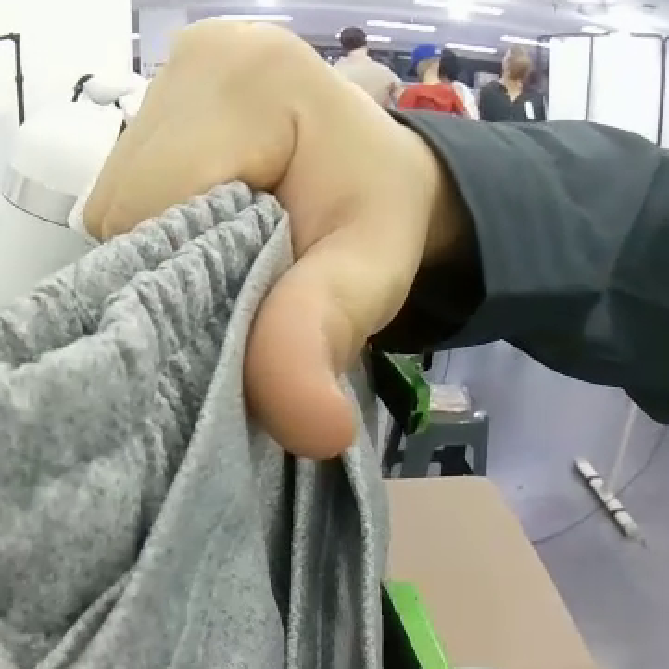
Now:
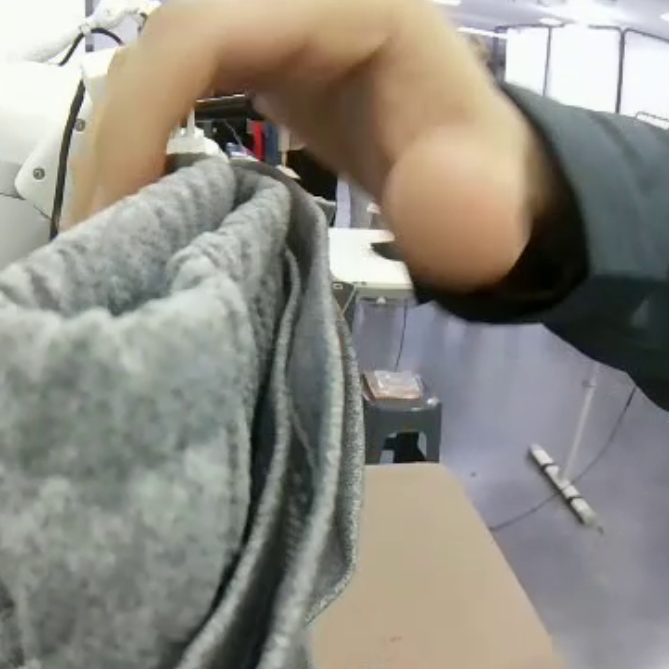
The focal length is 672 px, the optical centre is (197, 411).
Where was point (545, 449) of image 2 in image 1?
[590, 462]
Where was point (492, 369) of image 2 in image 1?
[539, 383]
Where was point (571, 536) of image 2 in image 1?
[614, 549]
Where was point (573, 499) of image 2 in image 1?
[617, 512]
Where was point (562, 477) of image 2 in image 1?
[606, 490]
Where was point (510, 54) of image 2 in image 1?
[553, 64]
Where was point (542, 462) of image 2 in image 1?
[587, 475]
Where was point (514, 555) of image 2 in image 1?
[557, 567]
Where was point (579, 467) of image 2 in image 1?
[622, 480]
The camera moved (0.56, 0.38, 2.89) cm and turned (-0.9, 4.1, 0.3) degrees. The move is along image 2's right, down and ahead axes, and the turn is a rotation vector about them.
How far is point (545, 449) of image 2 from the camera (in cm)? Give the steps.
In image 1: (590, 462)
Lens distortion: too large to triangulate
Depth by eye ~ 250.3 cm
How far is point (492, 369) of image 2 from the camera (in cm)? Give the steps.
In image 1: (539, 383)
Lens distortion: too large to triangulate
Depth by eye ~ 317.5 cm
